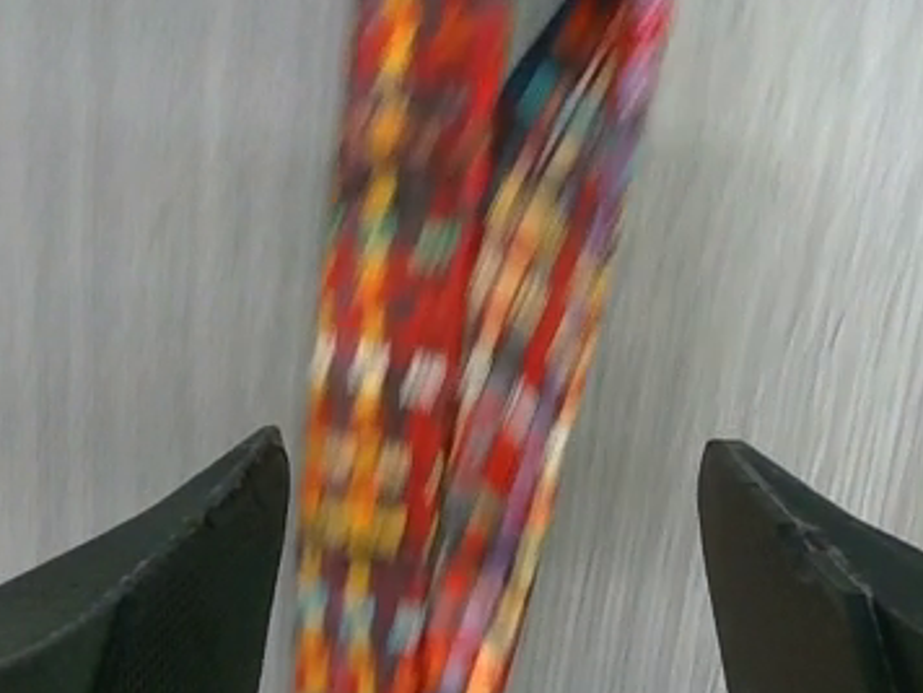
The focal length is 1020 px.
Would the necktie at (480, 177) remain out ahead of the end effector after it moves 10 cm forward?
=> no
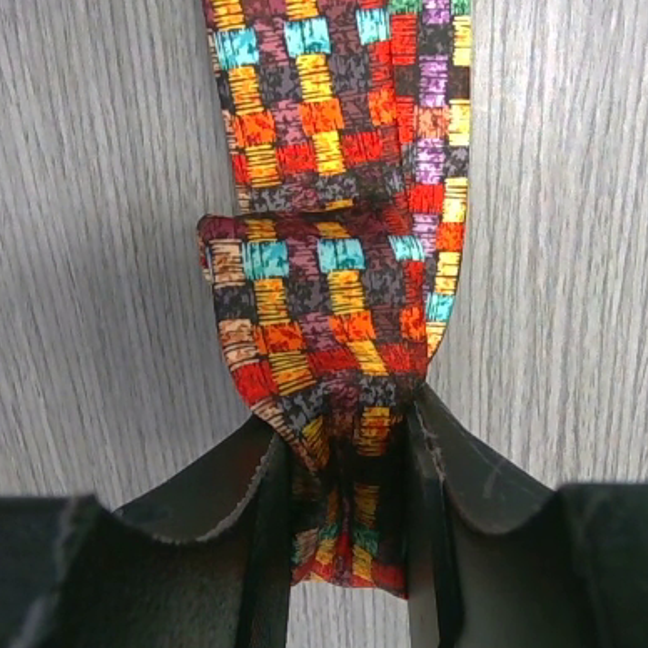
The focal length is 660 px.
Would the necktie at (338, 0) remain out ahead of the end effector after it moves 5.7 cm forward?
=> no
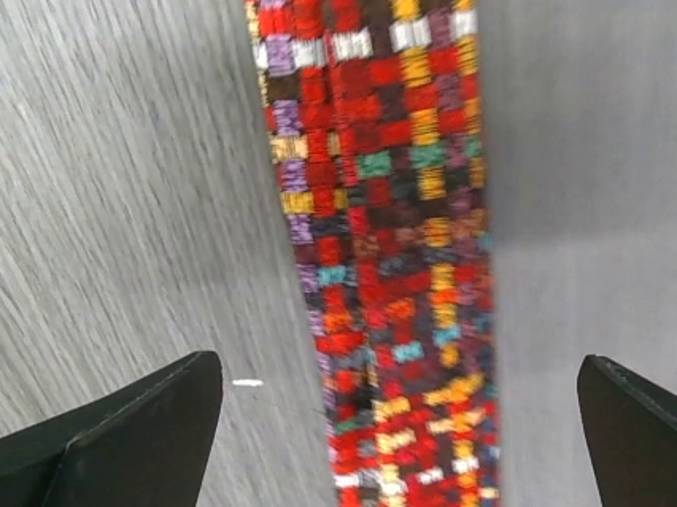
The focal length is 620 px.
Would the necktie remain out ahead of the end effector after it moves 4 cm forward?
=> yes
